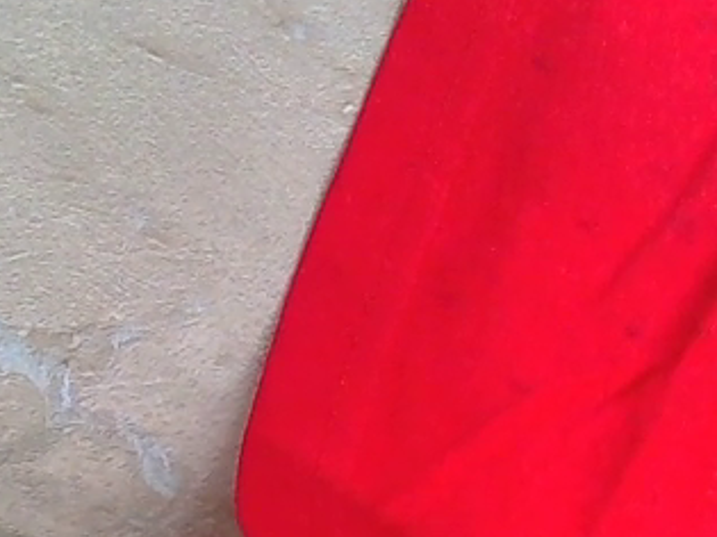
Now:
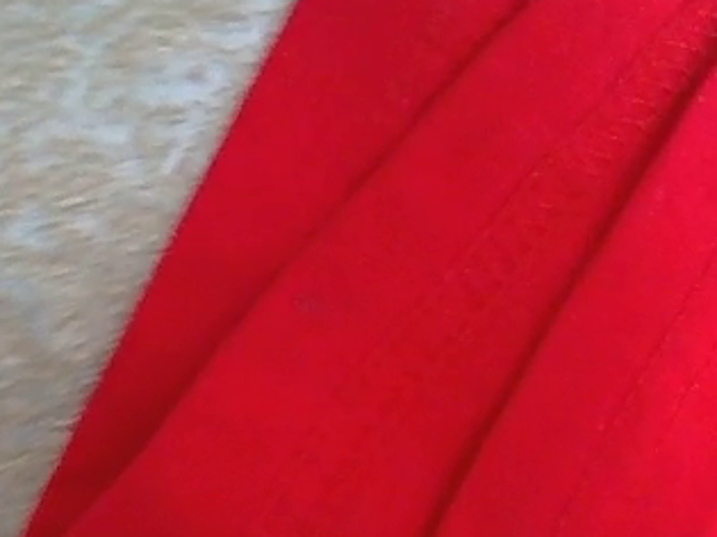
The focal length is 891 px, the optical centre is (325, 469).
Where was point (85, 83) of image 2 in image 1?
out of view
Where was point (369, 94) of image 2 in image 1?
out of view
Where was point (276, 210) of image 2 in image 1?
out of view
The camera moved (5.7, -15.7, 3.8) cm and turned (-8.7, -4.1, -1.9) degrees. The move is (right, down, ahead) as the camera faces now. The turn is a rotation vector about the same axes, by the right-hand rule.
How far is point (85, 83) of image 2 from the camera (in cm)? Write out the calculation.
In image 1: out of view, so can't triangulate
Depth ≈ 9.0 cm
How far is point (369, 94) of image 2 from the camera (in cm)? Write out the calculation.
In image 1: out of view, so can't triangulate
Depth ≈ 9.7 cm
